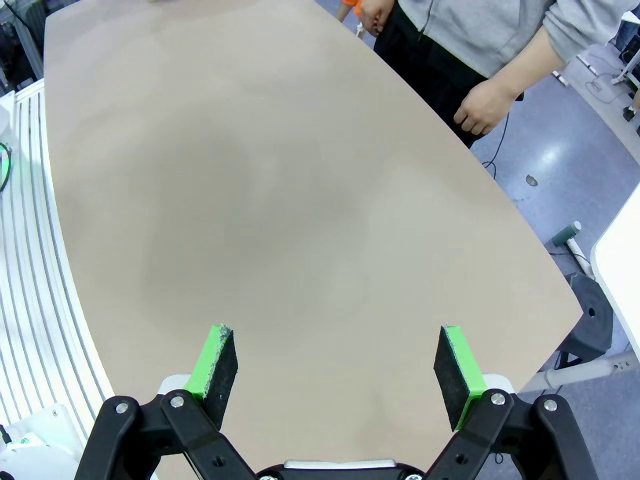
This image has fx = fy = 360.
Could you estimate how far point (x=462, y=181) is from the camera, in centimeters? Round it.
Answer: ~51 centimeters
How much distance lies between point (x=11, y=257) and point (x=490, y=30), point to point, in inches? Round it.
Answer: ~40 inches
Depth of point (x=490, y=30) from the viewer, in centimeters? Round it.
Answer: ~56 centimeters
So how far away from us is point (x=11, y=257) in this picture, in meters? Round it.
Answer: ~0.50 meters
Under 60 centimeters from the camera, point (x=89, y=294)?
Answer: Yes
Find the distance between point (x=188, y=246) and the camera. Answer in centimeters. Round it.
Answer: ~41 centimeters
